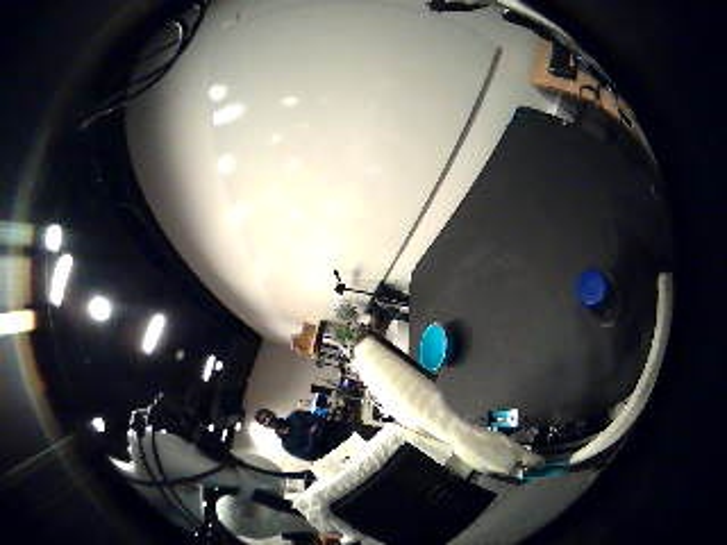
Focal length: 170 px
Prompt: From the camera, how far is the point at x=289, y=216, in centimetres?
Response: 108.7

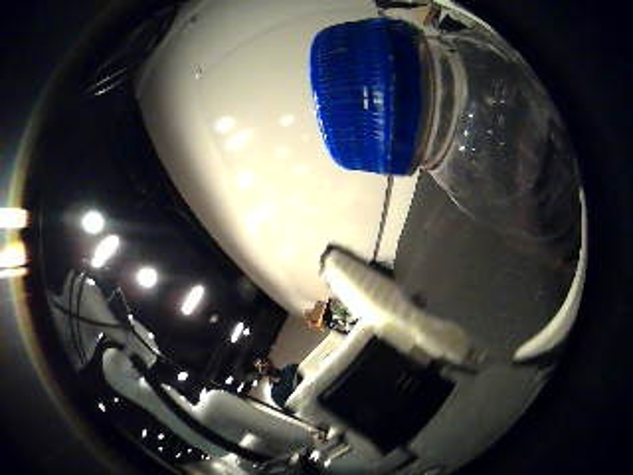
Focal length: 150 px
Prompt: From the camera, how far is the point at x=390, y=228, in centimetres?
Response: 96.2

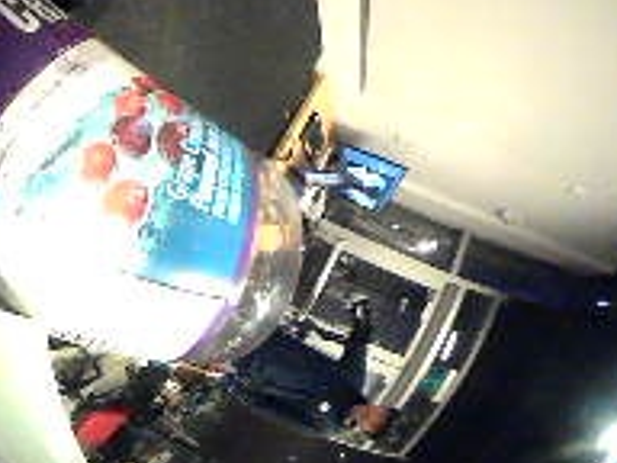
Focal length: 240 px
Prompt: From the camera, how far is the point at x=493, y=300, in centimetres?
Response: 184.2

